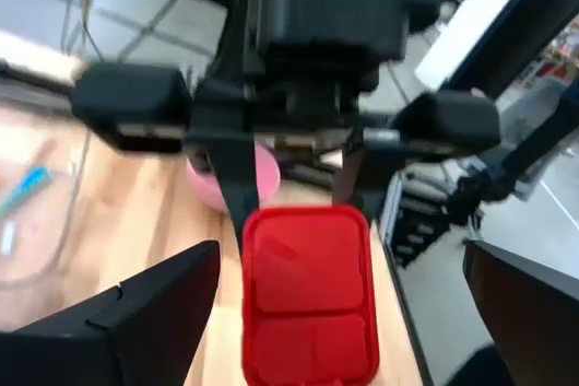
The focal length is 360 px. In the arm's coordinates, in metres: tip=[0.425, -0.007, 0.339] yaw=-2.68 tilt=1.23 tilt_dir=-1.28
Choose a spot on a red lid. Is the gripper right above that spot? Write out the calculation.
Red lid: at (310, 324)
Spot straight below the gripper: (314, 291)
Error right in the picture ~ 0.001 m
Error up in the picture ~ -0.008 m
Picture right, in the arm's axes = (cos(yaw), sin(yaw)) = (cos(-2.68), sin(-2.68)) = (-0.895, -0.445)
Picture up, in the arm's axes = (-sin(yaw), cos(yaw)) = (0.445, -0.895)
Move = error right * picture right + error up * picture up = 0.001 * (-0.895, -0.445) + (-0.008) * (0.445, -0.895) = (-0.004, 0.007) m
New position = tip + move = (0.425, -0.007) + (-0.004, 0.007) = (0.421, 0.000) m
Length of the move = sqrt((-0.004)**2 + 0.007**2) = 0.008 m
Lined up (within 0.02 m)? 0.008 < 0.02, so yes
